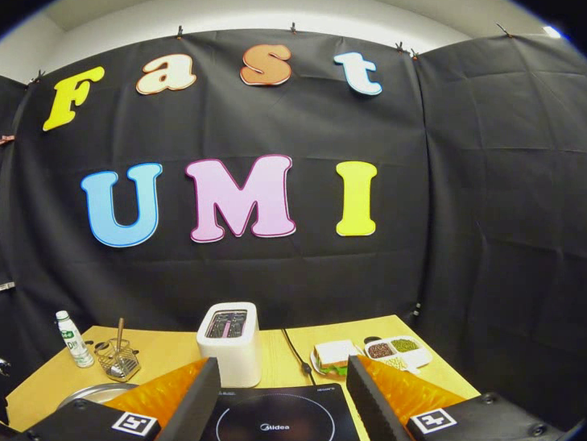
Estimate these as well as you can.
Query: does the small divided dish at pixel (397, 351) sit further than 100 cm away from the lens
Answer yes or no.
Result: No
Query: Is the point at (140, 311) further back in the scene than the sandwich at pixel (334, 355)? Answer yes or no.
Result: Yes
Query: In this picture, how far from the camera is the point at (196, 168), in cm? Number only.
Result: 82.6
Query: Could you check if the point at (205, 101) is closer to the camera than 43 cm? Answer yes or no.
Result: No
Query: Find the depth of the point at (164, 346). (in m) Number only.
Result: 0.646
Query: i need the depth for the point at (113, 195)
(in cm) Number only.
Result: 76.9
